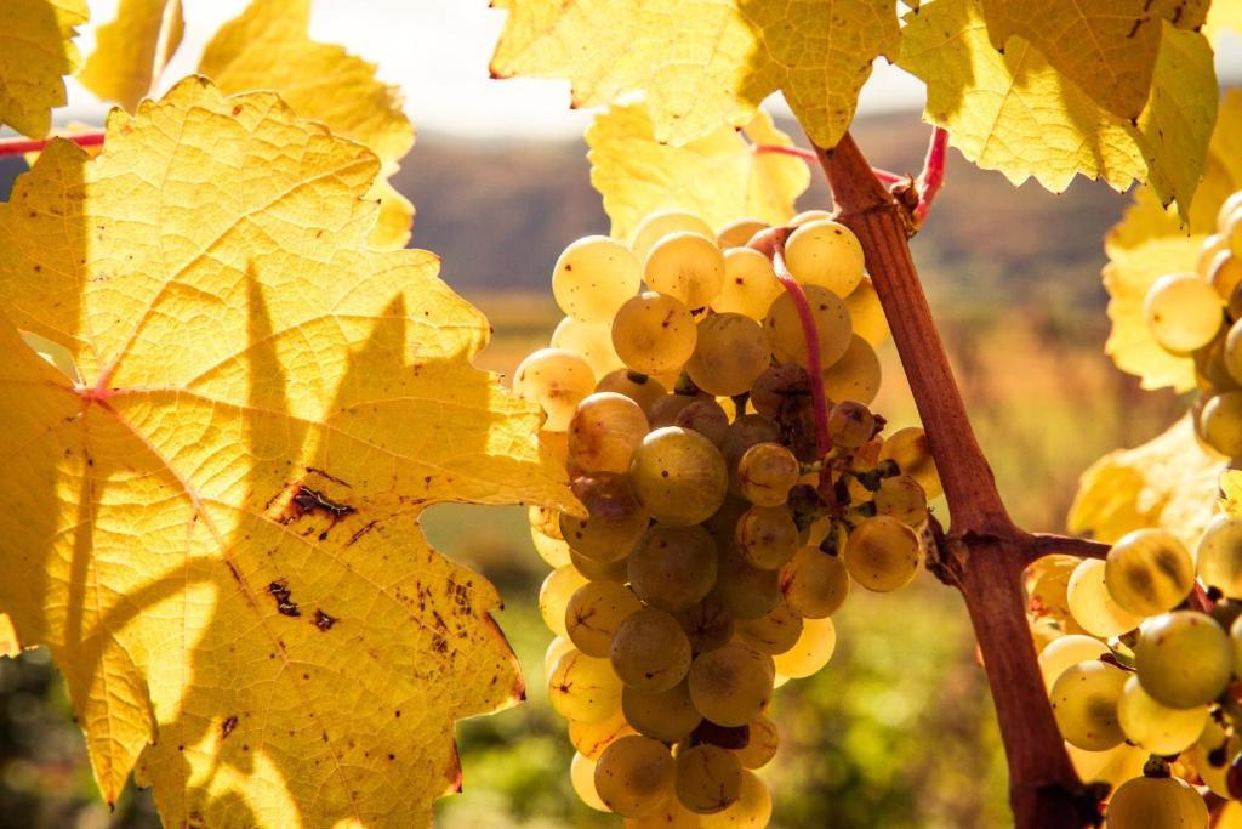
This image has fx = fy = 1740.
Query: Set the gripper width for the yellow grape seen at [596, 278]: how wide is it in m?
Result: 0.014 meters
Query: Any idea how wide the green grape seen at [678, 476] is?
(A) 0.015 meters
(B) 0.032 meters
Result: A
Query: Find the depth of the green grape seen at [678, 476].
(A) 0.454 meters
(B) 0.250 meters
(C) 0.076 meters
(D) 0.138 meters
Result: B
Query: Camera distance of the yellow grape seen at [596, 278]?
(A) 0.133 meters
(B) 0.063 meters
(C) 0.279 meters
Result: C
